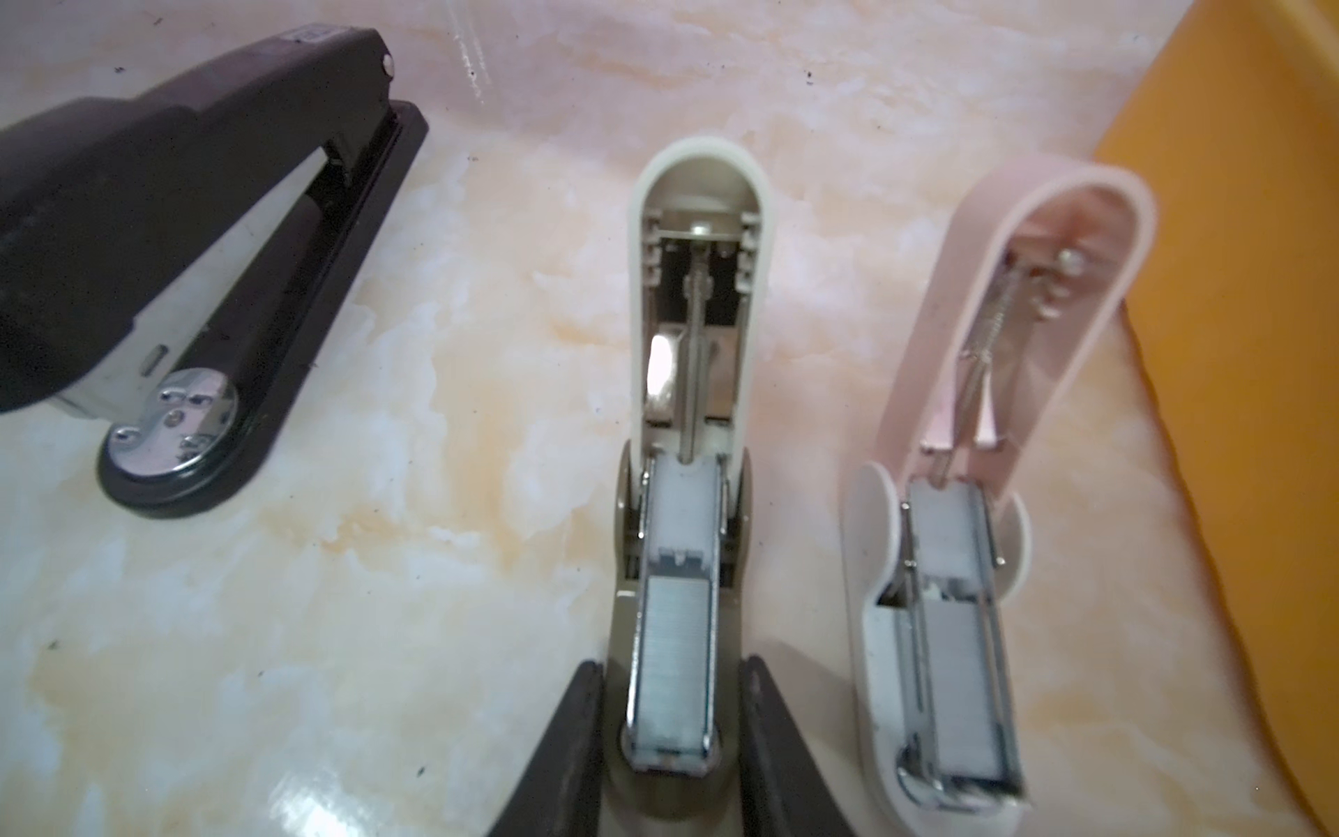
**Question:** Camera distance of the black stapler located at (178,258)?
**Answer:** Approx. 10.6 centimeters.

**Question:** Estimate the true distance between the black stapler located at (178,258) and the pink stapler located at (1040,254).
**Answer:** Approx. 17.1 centimeters.

